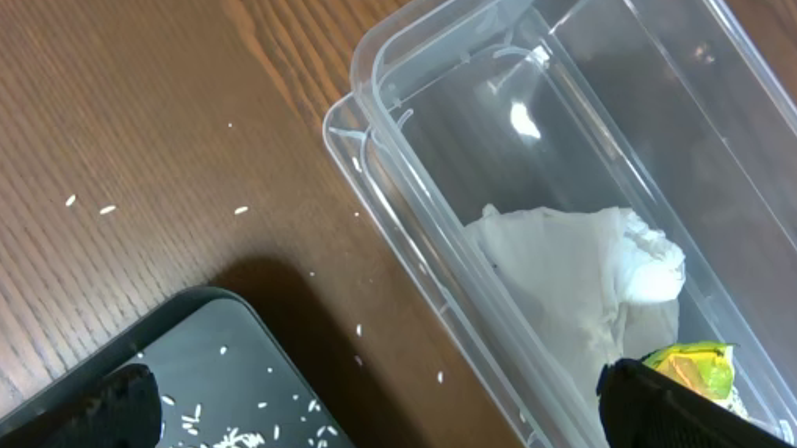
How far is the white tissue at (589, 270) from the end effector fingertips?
About 7.5 inches.

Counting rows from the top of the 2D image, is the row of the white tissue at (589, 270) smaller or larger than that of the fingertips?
Smaller.

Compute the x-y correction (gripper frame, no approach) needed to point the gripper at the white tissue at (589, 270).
4.2 inches to the right, 2.6 inches down.

